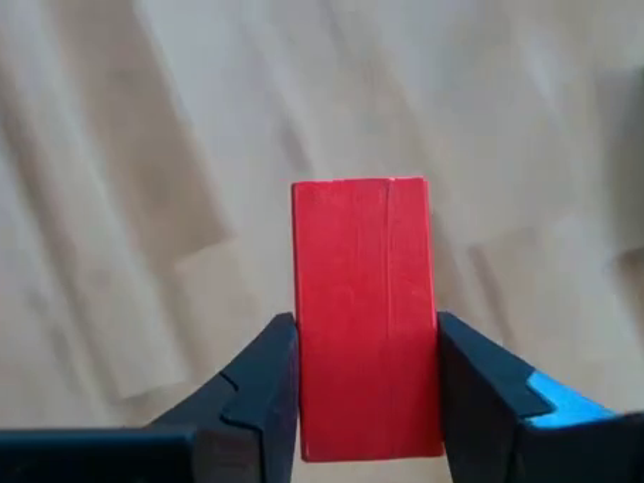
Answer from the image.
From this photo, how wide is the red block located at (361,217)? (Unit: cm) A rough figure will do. 3 cm.
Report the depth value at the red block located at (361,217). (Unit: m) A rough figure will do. 0.10 m.
